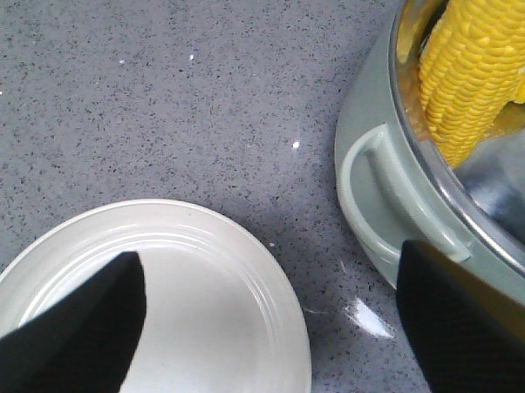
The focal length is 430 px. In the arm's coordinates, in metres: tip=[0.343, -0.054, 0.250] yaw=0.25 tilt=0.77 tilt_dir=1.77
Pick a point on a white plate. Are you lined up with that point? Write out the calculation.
White plate: pixel (225, 329)
Going straight down, the gripper lands at: (248, 312)
Error right in the image ≈ -0.014 m
Error up in the image ≈ -0.011 m
Image right, in the arm's axes = (cos(yaw), sin(yaw)) = (cos(0.25), sin(0.25)) = (0.969, 0.247)
Image up, in the arm's axes = (-sin(yaw), cos(yaw)) = (-0.247, 0.969)
Move = error right × image right + error up × image up = -0.014 × (0.969, 0.247) + (-0.011) × (-0.247, 0.969) = (-0.011, -0.014) m
Goal = tip + move = (0.343, -0.054) + (-0.011, -0.014) = (0.332, -0.068) m
Distance to move = √((-0.011)² + (-0.014)²) = 0.018 m
Lined up (within 0.02 m)? 0.018 < 0.02, so yes
